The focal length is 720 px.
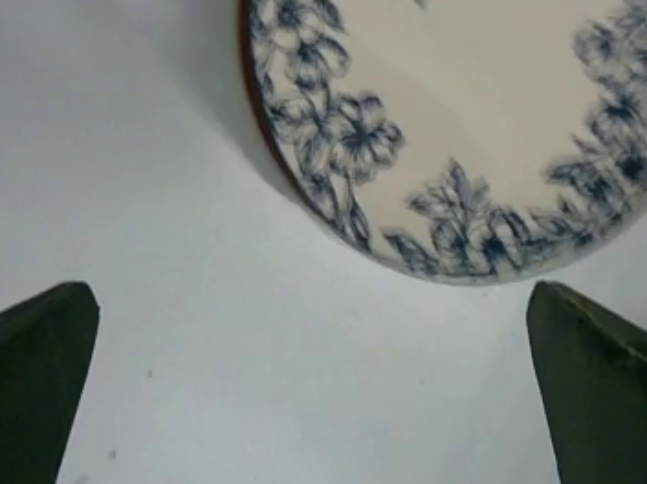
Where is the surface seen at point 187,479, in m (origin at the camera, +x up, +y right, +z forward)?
(-0.122, -0.070, 0.374)

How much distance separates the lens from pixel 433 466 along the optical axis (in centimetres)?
40.9

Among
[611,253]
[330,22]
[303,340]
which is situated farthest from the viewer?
[611,253]

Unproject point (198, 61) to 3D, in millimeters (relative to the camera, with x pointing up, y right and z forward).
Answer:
(80, -55, 315)

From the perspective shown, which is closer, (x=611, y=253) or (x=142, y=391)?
(x=142, y=391)

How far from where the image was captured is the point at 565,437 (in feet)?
0.414

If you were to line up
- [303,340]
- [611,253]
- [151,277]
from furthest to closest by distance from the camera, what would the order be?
1. [611,253]
2. [303,340]
3. [151,277]

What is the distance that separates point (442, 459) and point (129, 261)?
0.684 feet

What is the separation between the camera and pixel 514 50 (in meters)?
0.321

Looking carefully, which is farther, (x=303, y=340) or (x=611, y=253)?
(x=611, y=253)

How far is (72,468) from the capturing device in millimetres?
358

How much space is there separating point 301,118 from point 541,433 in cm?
25.2

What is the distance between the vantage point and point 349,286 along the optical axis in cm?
36.4

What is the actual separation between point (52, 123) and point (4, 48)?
36 mm

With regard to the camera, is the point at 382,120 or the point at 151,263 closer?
the point at 382,120

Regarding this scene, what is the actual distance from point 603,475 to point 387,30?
229 millimetres

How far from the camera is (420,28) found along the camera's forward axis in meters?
0.308

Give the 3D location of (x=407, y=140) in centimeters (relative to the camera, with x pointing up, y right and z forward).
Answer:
(4.4, 3.6, 30.7)

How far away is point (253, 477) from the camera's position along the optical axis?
1.257 feet

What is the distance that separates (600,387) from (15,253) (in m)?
0.278

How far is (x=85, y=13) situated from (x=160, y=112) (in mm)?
51

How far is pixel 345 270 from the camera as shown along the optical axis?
36.1 centimetres

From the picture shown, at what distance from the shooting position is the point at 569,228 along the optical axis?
1.073ft
